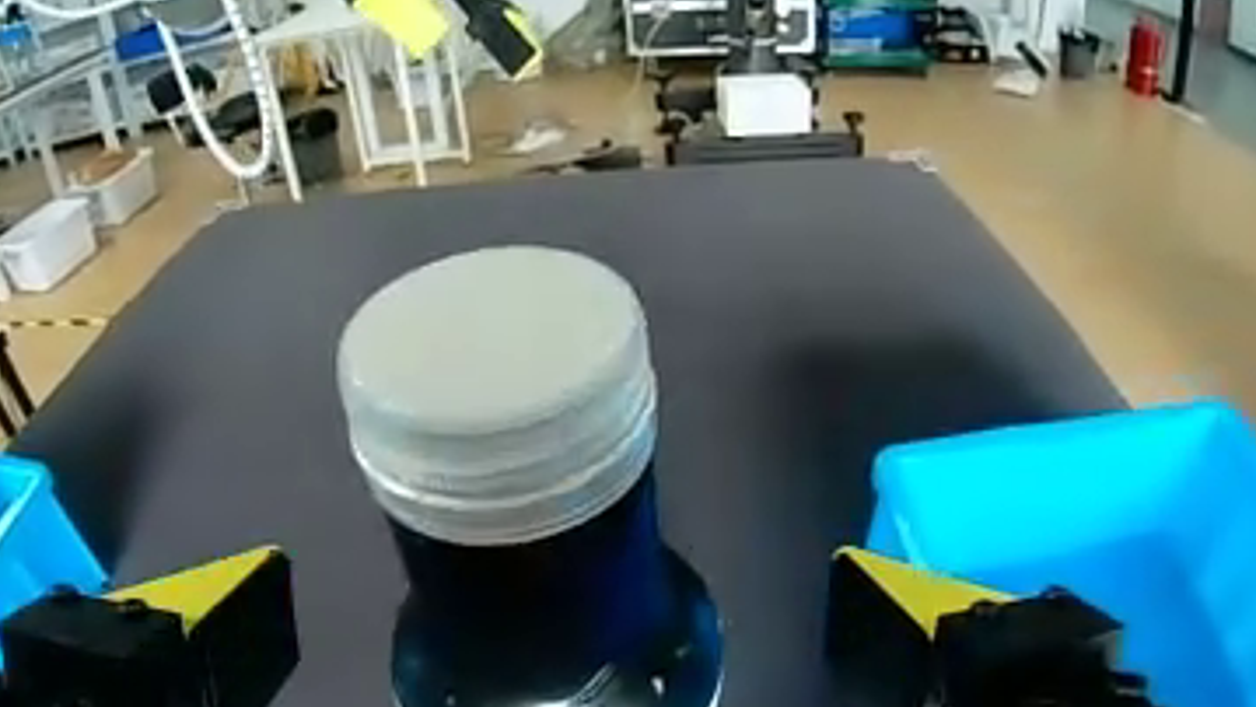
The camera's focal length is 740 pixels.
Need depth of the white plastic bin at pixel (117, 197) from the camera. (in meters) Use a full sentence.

In this image, the depth of the white plastic bin at pixel (117, 197) is roughly 2.739 m.

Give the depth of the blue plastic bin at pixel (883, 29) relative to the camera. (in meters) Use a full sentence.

The blue plastic bin at pixel (883, 29) is at a depth of 3.641 m.

